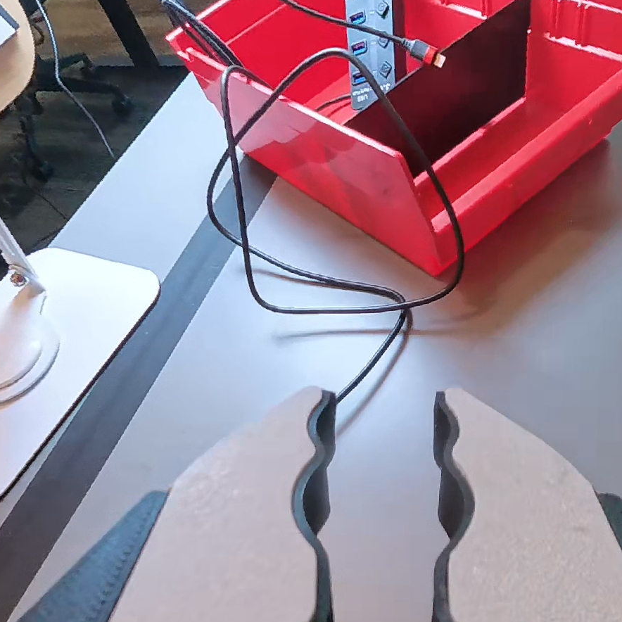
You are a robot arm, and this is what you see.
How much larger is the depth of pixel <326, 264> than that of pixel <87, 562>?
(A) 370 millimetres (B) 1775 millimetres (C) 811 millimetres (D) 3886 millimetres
A
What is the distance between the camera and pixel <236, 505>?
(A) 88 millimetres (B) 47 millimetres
A
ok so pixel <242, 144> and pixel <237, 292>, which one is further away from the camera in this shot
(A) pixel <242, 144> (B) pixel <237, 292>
A
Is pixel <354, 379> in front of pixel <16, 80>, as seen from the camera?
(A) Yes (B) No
A
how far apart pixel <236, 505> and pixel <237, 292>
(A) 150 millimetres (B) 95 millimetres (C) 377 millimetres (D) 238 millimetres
C
